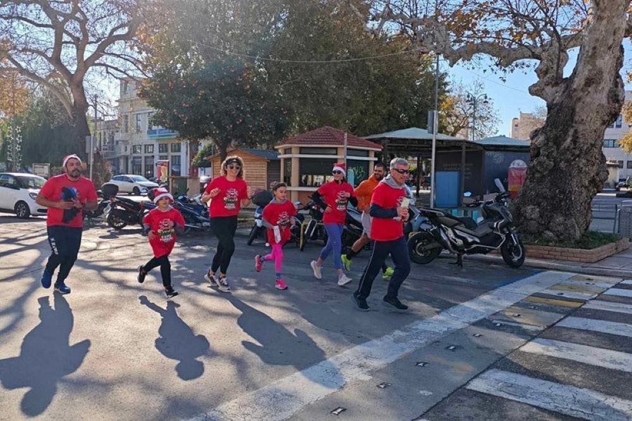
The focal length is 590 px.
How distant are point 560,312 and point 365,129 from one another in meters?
23.5

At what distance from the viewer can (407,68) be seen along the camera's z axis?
2708 cm

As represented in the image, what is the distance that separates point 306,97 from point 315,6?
3.28 meters

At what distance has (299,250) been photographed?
12281 mm

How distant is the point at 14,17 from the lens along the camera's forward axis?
23047mm

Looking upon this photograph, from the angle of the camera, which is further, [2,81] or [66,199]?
[2,81]

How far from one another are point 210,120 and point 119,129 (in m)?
49.6

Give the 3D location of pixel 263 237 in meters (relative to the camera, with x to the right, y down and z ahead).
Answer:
(-1.25, 0.63, 13.93)

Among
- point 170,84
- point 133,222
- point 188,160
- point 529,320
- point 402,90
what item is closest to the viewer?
point 529,320

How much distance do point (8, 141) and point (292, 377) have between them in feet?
204

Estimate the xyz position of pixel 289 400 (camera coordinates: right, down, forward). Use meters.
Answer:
(-0.19, 1.36, 4.19)

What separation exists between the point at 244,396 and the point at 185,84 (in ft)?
50.6

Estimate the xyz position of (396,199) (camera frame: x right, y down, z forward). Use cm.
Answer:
(92, -12, 668)

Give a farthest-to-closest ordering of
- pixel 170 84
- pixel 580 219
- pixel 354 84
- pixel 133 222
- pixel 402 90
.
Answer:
pixel 402 90
pixel 354 84
pixel 170 84
pixel 133 222
pixel 580 219

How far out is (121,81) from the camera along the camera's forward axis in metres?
29.9

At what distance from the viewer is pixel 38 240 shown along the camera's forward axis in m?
12.8

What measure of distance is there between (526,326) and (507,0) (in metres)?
9.24

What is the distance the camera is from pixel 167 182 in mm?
25250

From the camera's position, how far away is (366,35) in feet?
72.9

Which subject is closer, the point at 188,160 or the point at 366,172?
the point at 366,172

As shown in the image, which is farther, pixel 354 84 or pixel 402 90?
pixel 402 90

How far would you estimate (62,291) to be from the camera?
750cm

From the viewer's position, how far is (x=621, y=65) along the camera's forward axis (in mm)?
11766
